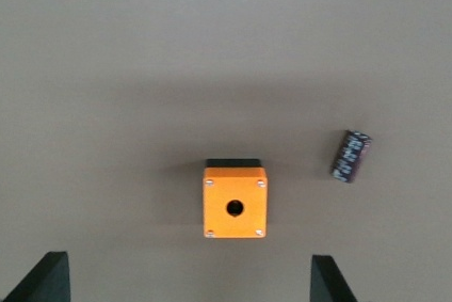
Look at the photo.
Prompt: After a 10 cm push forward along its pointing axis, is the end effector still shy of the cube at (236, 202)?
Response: Yes.

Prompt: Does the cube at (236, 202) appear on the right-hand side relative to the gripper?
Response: Yes.

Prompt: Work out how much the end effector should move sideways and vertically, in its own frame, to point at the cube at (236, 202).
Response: 3.2 cm to the right, 8.6 cm down.

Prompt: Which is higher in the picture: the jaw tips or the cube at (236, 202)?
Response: The cube at (236, 202).

